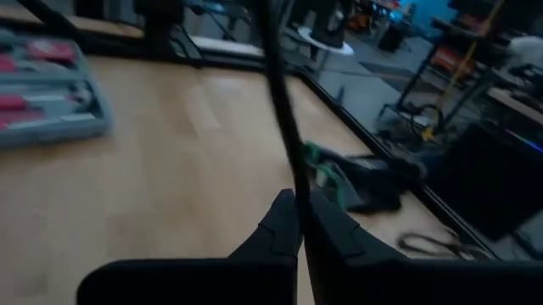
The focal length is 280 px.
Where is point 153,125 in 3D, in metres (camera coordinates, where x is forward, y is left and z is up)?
(0.412, 0.181, 0.042)

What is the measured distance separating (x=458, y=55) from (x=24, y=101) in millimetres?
2901

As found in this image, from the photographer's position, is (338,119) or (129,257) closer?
(129,257)

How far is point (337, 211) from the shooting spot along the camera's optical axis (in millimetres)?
84

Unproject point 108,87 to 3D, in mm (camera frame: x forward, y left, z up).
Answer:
(447, 272, 108)

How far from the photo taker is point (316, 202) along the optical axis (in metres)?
0.090

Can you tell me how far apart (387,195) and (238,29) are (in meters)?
3.068

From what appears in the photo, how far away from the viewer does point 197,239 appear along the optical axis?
0.293m

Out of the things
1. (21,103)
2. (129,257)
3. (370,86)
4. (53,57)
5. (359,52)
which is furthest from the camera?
(359,52)

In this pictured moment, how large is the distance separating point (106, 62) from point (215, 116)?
0.768 feet

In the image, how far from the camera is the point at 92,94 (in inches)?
15.15

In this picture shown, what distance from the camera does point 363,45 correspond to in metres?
5.265

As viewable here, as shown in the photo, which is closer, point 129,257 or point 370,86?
point 129,257

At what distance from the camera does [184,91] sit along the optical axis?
0.516 m

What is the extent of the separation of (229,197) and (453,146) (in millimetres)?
2043

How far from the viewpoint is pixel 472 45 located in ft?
7.219

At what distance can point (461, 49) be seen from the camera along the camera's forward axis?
7.678 feet
